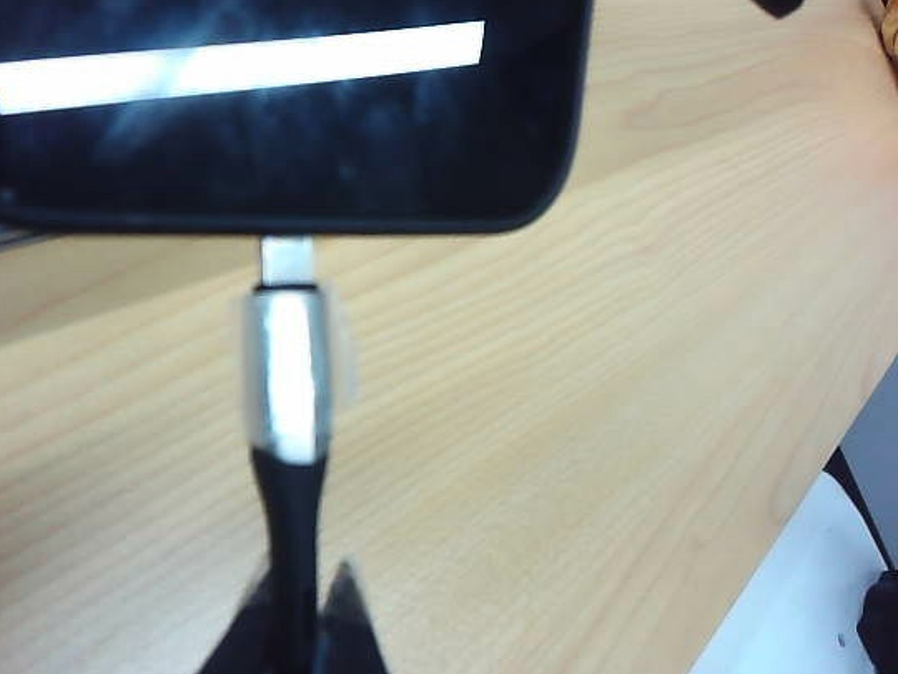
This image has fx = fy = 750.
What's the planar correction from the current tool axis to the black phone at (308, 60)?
right: 0.1 in, up: 2.5 in
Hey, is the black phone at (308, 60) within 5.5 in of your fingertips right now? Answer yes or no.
yes
